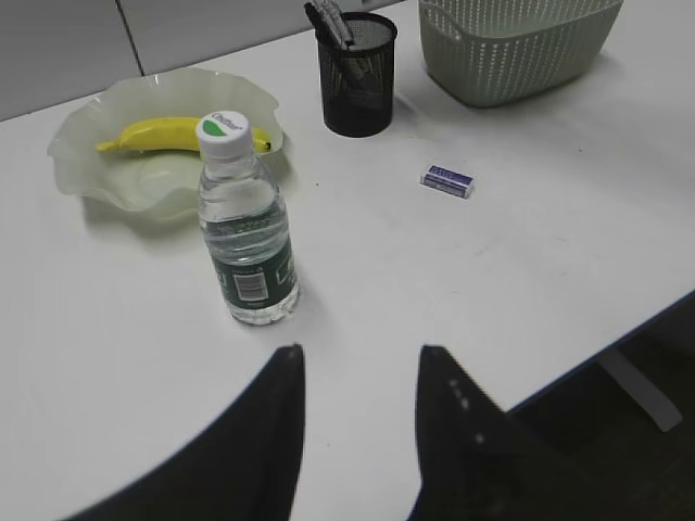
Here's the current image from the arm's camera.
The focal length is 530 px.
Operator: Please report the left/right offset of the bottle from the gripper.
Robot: 6.9 cm to the left
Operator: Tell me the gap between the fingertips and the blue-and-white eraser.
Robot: 41.2 cm
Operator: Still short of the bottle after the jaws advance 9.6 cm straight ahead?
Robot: Yes
